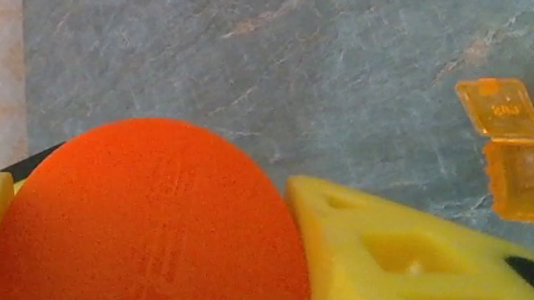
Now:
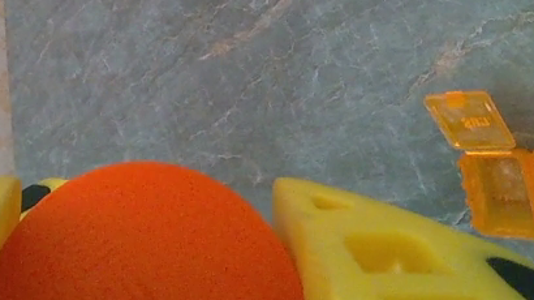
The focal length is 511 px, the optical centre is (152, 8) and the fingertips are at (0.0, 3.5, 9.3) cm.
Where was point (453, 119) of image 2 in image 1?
[483, 105]
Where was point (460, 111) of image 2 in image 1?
[491, 98]
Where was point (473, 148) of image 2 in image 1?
[500, 135]
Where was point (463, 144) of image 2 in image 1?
[490, 130]
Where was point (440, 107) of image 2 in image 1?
[472, 93]
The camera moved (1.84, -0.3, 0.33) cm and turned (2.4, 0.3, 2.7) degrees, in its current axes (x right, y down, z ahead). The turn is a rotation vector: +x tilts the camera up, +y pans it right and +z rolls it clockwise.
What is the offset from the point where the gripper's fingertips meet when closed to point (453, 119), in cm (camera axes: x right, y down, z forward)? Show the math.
Same point in image 1: (483, 105)
Lens distortion: small
With the camera's turn undone = (483, 105) rotated by (-2.4, -0.3, -2.7) degrees = (487, 111)
Disparity in x = 487 - 453 = 34 px
Pixels from centre = 487 - 152 = 335 px
Depth = (focal length * move right - pixels from centre * move ahead) / disparity = (511 * 1.84 - 335 * 0.33) / 34 = (940.24 - 110.55) / 34 = 829.69 / 34 = 24.4 cm
Right of the camera ~ 14.6 cm
Down from the camera ~ 5.3 cm
Offset = (right, down, depth) - fingertips = (14.6, 5.3, 24.4) - (0.0, 3.5, 9.3) = (14.6, 1.8, 15.1) cm
Between the fingers? no
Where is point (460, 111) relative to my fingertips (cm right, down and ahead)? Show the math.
Same point in image 1: (491, 98)
Lens distortion: small
With the camera's turn undone = (491, 98) rotated by (-2.4, -0.3, -2.7) degrees = (494, 104)
Disparity in x = 494 - 460 = 34 px
Pixels from centre = 494 - 152 = 342 px
Depth = (focal length * move right - pixels from centre * move ahead) / disparity = (511 * 1.84 - 342 * 0.33) / 34 = (940.24 - 112.86) / 34 = 827.38 / 34 = 24.3 cm
Right of the camera ~ 14.8 cm
Down from the camera ~ 4.9 cm
Offset = (right, down, depth) - fingertips = (14.8, 4.9, 24.3) - (0.0, 3.5, 9.3) = (14.8, 1.4, 15.0) cm
Between the fingers? no
